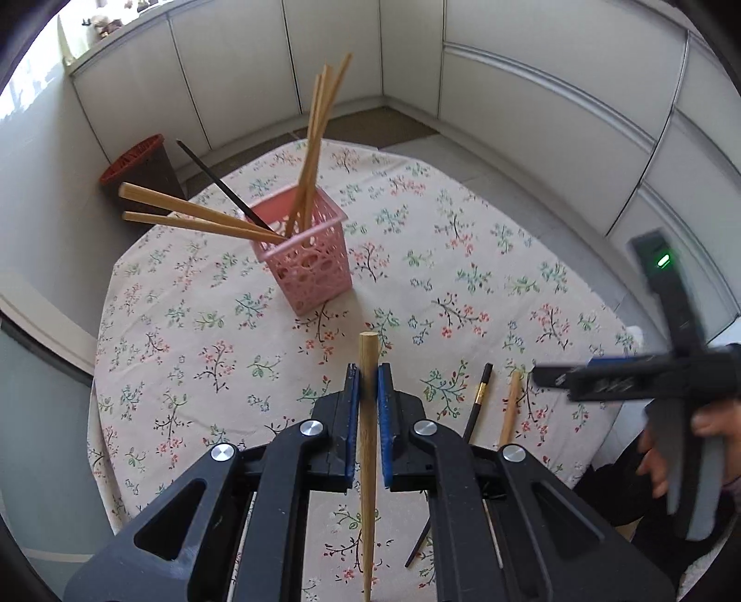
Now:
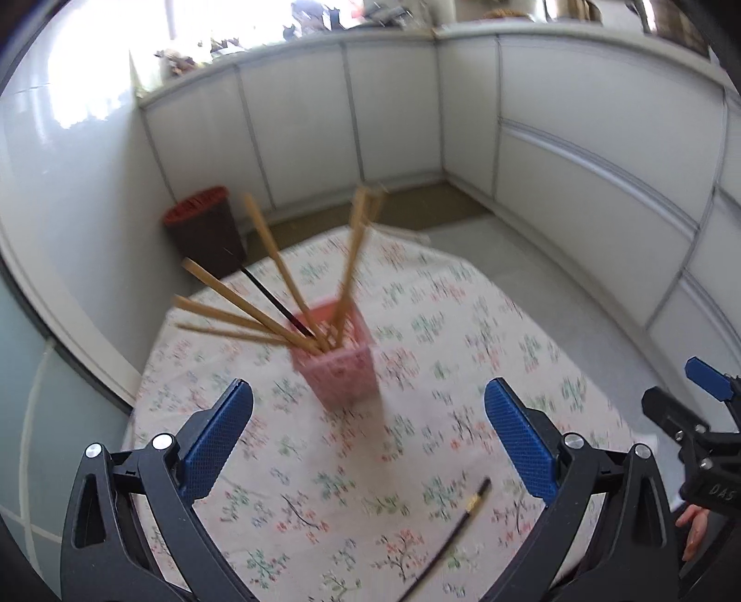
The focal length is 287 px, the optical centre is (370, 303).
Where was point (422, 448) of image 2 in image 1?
[412, 341]
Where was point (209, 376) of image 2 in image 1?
[164, 313]
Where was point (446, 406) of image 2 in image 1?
[428, 292]
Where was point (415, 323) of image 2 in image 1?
[379, 217]
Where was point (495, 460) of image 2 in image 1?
[491, 344]
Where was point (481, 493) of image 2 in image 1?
[487, 382]
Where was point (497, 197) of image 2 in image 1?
[441, 116]
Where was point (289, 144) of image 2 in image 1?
[223, 83]
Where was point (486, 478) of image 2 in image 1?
[488, 364]
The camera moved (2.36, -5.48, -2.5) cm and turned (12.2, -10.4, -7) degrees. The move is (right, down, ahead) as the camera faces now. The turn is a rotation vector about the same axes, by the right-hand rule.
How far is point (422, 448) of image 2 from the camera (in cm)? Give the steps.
In image 1: (412, 341)
Lens distortion: too large to triangulate
Estimated depth ~ 26.8 cm
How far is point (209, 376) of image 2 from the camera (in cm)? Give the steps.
In image 1: (164, 313)
Lens distortion: too large to triangulate
Estimated depth ~ 36.0 cm
